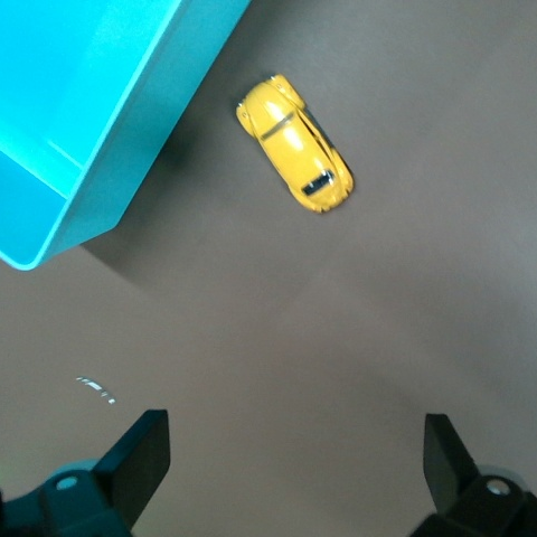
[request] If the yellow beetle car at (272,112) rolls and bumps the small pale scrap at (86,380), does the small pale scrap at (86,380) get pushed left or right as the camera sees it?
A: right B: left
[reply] B
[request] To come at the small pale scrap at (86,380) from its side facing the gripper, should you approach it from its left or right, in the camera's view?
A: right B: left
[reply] A
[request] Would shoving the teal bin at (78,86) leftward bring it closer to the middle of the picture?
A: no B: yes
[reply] A
